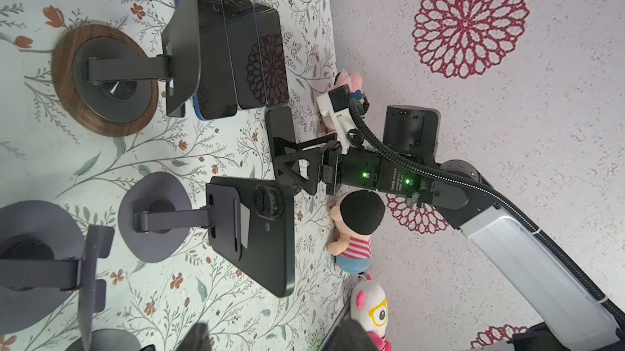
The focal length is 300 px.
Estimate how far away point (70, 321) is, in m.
0.24
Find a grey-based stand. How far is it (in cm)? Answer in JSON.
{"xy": [9, 256], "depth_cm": 21.0}
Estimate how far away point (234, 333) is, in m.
0.40
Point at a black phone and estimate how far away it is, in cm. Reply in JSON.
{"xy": [267, 207], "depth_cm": 20.2}
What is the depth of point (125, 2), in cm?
29.5
